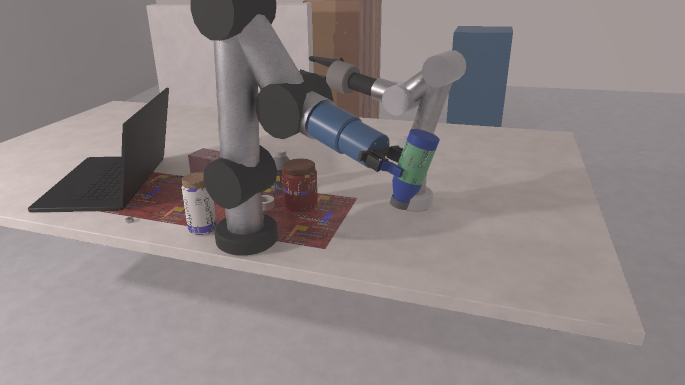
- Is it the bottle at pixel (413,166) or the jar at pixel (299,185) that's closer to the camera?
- The bottle.
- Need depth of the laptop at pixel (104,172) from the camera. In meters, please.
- 1.37 m.
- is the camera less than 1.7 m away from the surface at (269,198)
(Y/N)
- Y.
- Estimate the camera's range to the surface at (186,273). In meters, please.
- 2.16 m.
